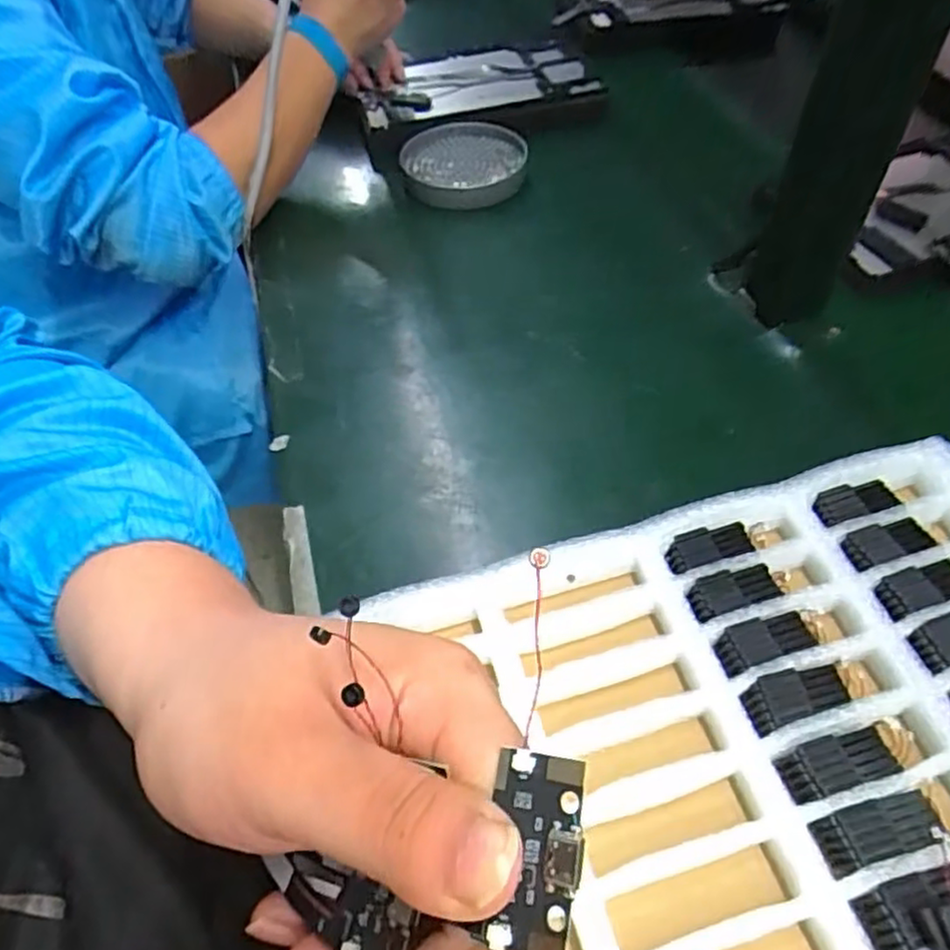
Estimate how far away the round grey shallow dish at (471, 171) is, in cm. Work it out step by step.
Opposite edges: (398, 164), (527, 164)
Real span ~ 12.3 cm
Span in the image = 527 - 398 = 129 px
Focal length ~ 680 px
Distance from the camera = focal length * real span / span in the image = 680 * 12.3 / 129 = 64.8 cm
